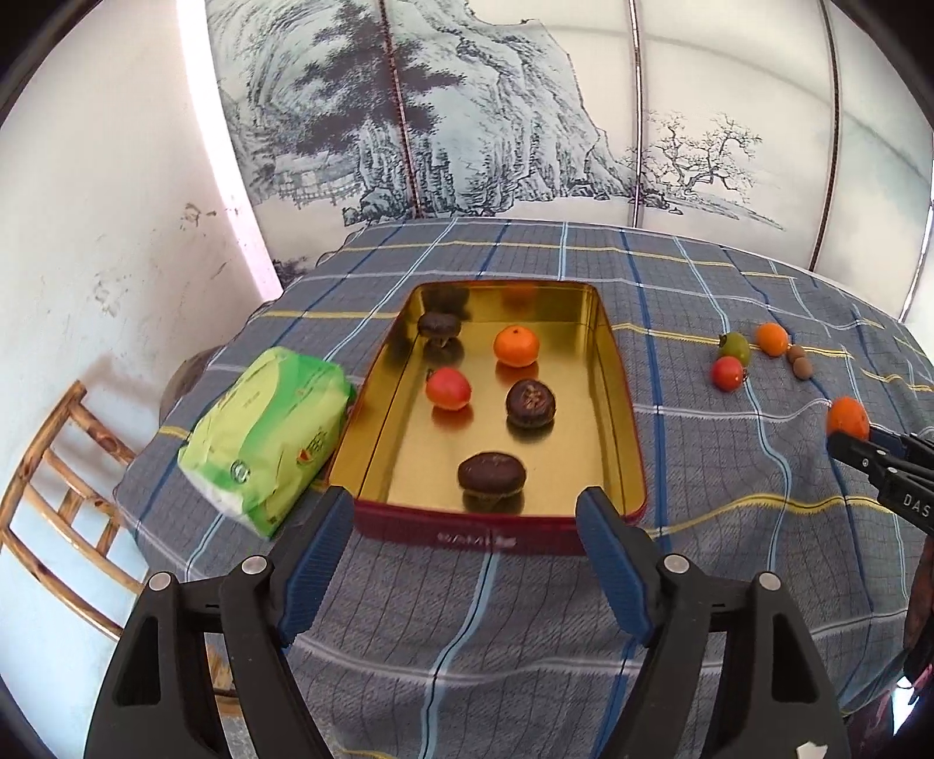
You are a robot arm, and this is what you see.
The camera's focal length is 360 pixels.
Judging sizes from this photo as if everything were the same distance away, would you underestimate or overestimate the size of the painted landscape screen relative to the red tomato at <448, 389>?
=> underestimate
Splitting the image down the middle, would the left piece hold more or less of the green tissue pack than the right piece?
=> more
Would pulling the green tissue pack toward the painted landscape screen mean dragging it to the right in the image?
=> yes
Suppose the wrist-camera picture is spun 180 degrees. Of the painted landscape screen or the green tissue pack, which ends up closer to the image's bottom?
=> the painted landscape screen
Ranking the objects by how close they appear to the image's bottom edge, closest first, does the red tomato at <448, 389> rank above the painted landscape screen?
=> yes
